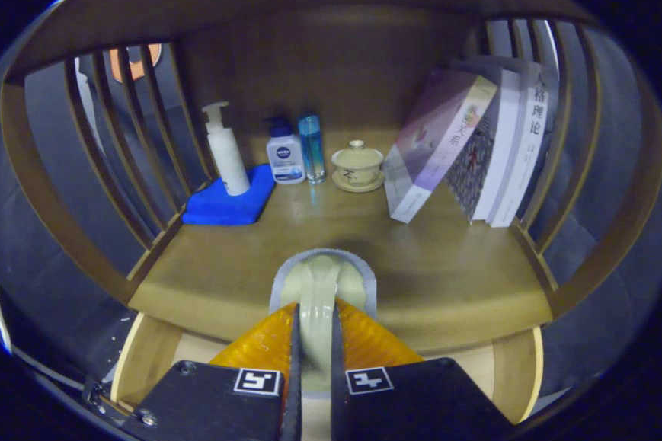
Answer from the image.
Q: In the picture, if the lidded cup slid a little to the left, would the sideways gap between the lidded cup and the pump bottle at (224, 153) widen?
A: No.
Q: Would the part of the blue tray at (224, 209) be in the half of this photo touching the neighbouring image if the neighbour went on the right?
A: No.
Q: If a crop mistakenly cut the part of the blue tray at (224, 209) out of the photo, which half was removed, left or right?
A: Left.
Q: In a mirrored copy of the camera image, which side of the lidded cup would the pump bottle at (224, 153) appear on: left or right?
A: Right.
Q: Pushing it toward the image centre, which direction does the open drawer at (151, 355) go: right or left?
A: Right.
